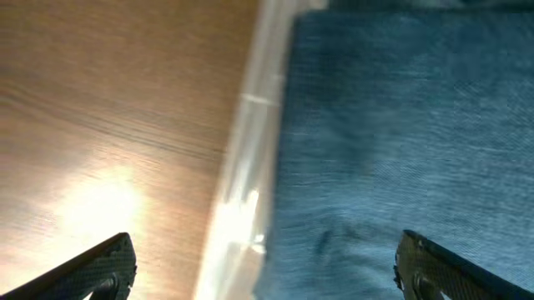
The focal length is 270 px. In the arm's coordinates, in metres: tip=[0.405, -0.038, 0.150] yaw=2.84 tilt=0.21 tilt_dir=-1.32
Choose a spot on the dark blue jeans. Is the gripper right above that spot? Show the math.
Dark blue jeans: at (406, 152)
Going straight down, the gripper lands at: (285, 142)
Error right in the image ≈ 0.103 m
Error up in the image ≈ -0.005 m
Image right, in the arm's axes = (cos(yaw), sin(yaw)) = (cos(2.84), sin(2.84)) = (-0.955, 0.297)
Image up, in the arm's axes = (-sin(yaw), cos(yaw)) = (-0.297, -0.955)
Move = error right * image right + error up * image up = 0.103 * (-0.955, 0.297) + (-0.005) * (-0.297, -0.955) = (-0.097, 0.035) m
Target = tip + move = (0.405, -0.038) + (-0.097, 0.035) = (0.308, -0.003) m
Distance to move = sqrt((-0.097)^2 + 0.035^2) = 0.103 m
Lined up (within 0.02 m)? 0.103 >= 0.02, so no
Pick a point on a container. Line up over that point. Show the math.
Container: at (234, 250)
Going straight down, the gripper lands at: (285, 142)
Error right in the image ≈ -0.051 m
Error up in the image ≈ -0.123 m
Image right, in the arm's axes = (cos(yaw), sin(yaw)) = (cos(2.84), sin(2.84)) = (-0.955, 0.297)
Image up, in the arm's axes = (-sin(yaw), cos(yaw)) = (-0.297, -0.955)
Move = error right * image right + error up * image up = -0.051 * (-0.955, 0.297) + (-0.123) * (-0.297, -0.955) = (0.085, 0.102) m
Target = tip + move = (0.405, -0.038) + (0.085, 0.102) = (0.490, 0.064) m
Distance to move = sqrt(0.085^2 + 0.102^2) = 0.133 m
Lined up already (within 0.02 m)? 0.133 >= 0.02, so no
